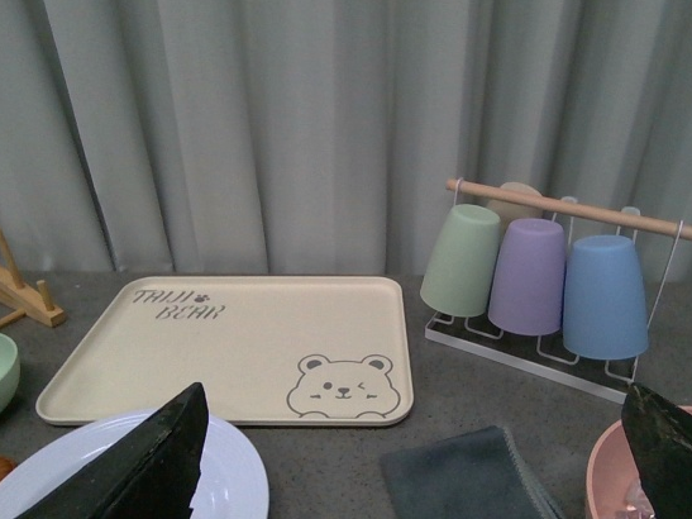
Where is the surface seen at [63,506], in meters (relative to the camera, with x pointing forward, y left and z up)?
(0.067, 0.038, -0.033)

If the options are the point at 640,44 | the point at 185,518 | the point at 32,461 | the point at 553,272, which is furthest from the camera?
the point at 640,44

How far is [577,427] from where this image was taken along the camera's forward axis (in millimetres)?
472

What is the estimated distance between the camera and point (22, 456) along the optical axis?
46.5 centimetres

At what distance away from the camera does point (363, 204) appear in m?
0.701

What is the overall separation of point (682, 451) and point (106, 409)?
545 mm

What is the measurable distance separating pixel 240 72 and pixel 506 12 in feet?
1.093

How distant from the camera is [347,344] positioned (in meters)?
0.597

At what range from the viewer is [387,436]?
0.468m

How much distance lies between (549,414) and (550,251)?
163 millimetres

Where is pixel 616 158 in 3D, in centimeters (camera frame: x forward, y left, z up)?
(65.2, -35.5, 13.2)

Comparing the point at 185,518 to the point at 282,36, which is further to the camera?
the point at 282,36

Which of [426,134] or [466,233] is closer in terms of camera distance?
[466,233]

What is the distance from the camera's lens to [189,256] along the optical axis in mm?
764

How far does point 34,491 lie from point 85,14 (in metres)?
0.497

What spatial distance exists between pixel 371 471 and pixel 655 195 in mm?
569

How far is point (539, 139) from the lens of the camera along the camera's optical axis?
657 millimetres

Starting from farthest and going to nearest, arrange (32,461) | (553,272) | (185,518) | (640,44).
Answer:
1. (640,44)
2. (553,272)
3. (32,461)
4. (185,518)

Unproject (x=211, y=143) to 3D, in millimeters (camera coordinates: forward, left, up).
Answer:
(652, 170, 147)

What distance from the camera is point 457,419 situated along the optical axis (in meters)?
0.485

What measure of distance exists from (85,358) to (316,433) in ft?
1.006

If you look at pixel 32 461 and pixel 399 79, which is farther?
pixel 399 79

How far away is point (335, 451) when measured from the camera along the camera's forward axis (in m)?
0.455
